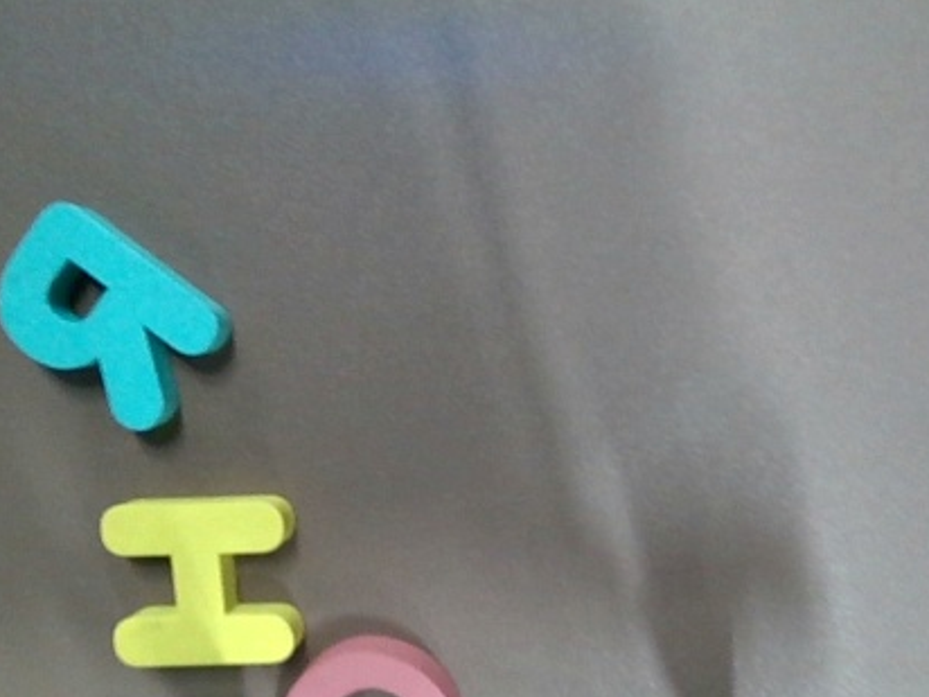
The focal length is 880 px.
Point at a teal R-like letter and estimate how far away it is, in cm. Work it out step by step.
Pixel: (147, 314)
Opposite edges: (67, 368), (150, 255)
Size in the image = √((150 - 67)² + (368 - 255)²) = 140 px
Real size ≈ 2.4 cm
Depth = focal length · real size / size in the image = 880 · 2.4 / 140 = 15.1 cm
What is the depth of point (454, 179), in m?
0.15
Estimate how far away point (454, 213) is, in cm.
15.1
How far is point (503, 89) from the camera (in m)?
0.15
